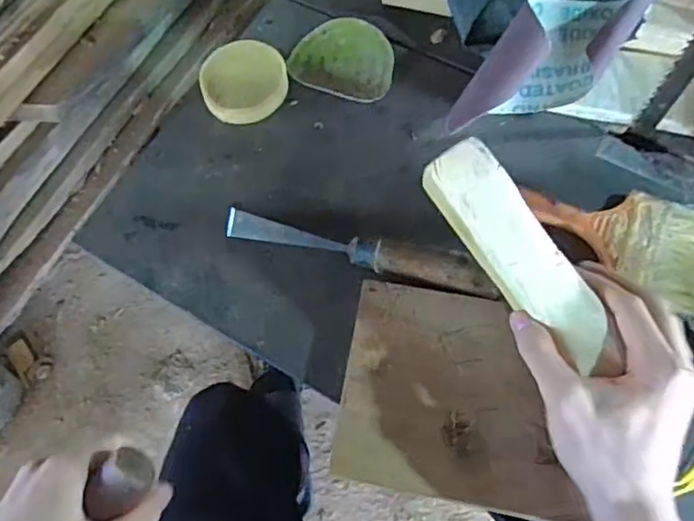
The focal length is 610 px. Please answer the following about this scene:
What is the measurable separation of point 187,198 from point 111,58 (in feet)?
2.98

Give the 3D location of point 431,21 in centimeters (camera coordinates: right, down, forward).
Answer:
(7.9, -22.7, 59.0)

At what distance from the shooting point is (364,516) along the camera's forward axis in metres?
1.10

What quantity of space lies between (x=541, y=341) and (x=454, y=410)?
87mm

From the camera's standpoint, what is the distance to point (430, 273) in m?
0.47

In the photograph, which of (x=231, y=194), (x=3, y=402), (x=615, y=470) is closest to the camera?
(x=615, y=470)

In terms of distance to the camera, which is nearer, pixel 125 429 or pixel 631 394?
pixel 631 394

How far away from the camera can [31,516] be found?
333 millimetres

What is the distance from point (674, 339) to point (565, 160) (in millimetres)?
207

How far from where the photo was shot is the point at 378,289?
0.47 meters

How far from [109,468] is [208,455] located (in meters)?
0.20

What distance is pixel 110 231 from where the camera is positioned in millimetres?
511

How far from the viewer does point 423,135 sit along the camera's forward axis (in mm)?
541

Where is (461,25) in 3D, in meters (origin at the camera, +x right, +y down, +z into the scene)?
(0.102, -0.212, 0.563)

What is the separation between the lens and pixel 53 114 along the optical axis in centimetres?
120.6

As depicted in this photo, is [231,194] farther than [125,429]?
No

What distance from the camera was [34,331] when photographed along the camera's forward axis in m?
1.23

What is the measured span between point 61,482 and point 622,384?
0.33 metres

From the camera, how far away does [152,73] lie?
1.32 meters

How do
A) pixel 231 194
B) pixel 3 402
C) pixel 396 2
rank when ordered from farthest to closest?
pixel 3 402 → pixel 396 2 → pixel 231 194

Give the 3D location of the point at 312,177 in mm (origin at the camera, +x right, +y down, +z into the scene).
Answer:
(-31, -72, 537)

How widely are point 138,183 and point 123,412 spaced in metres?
0.79

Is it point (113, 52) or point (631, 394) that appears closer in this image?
point (631, 394)
